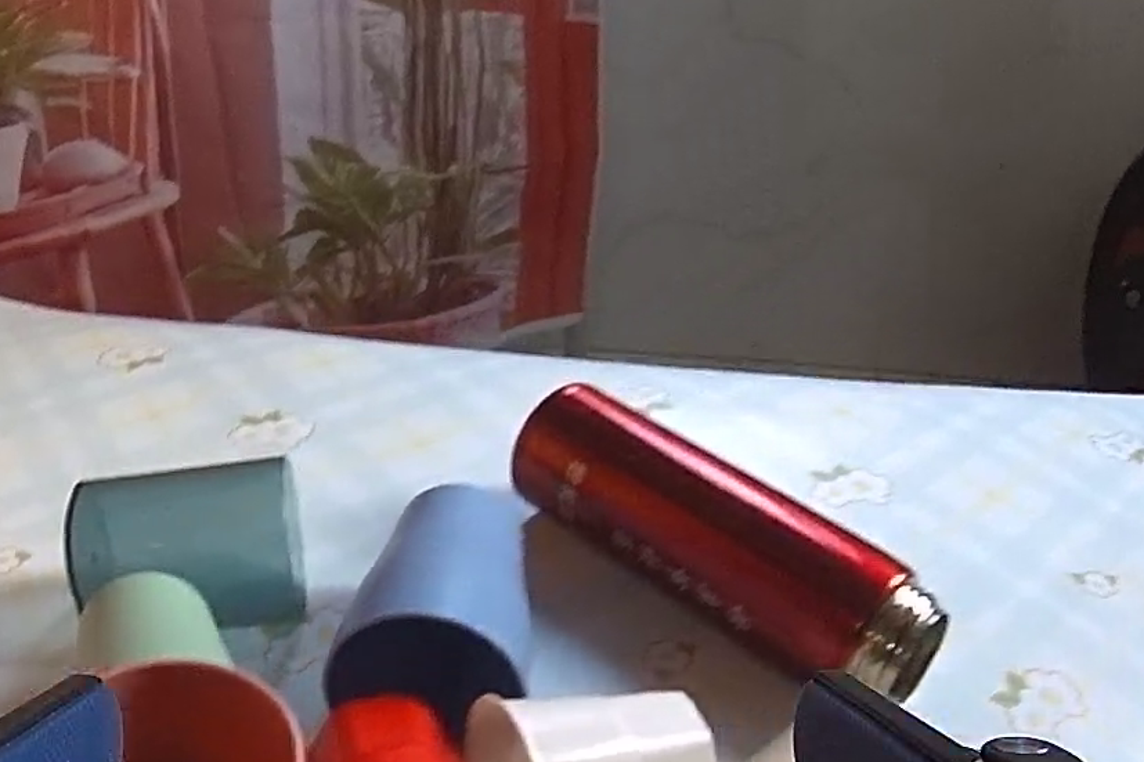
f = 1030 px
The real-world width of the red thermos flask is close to 53 mm.
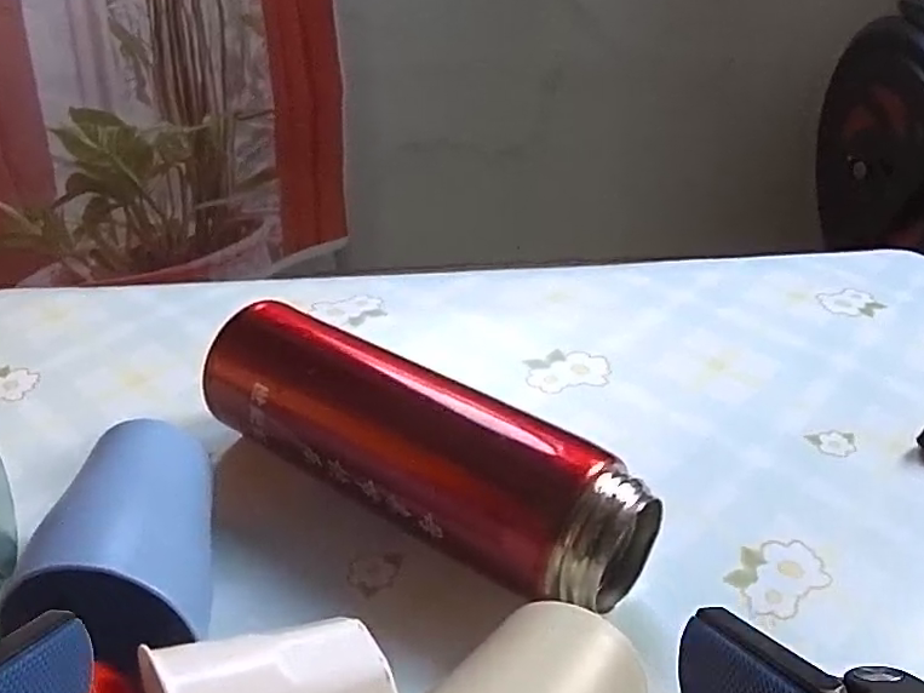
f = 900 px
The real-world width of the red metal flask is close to 54 mm.
